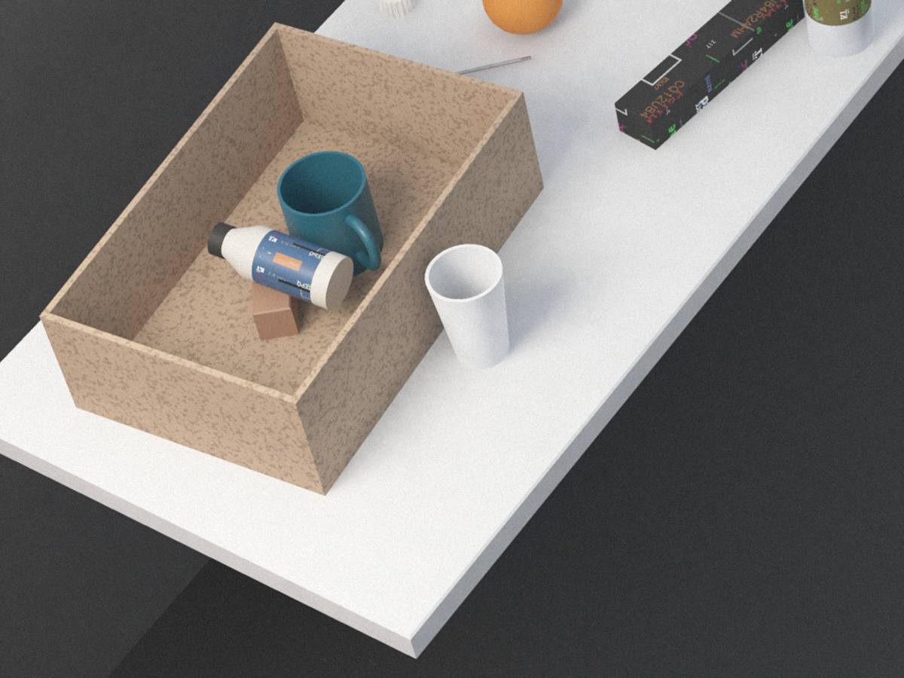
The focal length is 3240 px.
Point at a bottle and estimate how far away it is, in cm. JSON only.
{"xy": [284, 263], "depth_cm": 277.4}
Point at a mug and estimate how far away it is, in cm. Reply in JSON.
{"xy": [332, 207], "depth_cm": 289.7}
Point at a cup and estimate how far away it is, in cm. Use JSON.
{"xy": [471, 303], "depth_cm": 268.6}
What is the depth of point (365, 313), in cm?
267.0
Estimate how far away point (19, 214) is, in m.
3.116
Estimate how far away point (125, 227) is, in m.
2.791
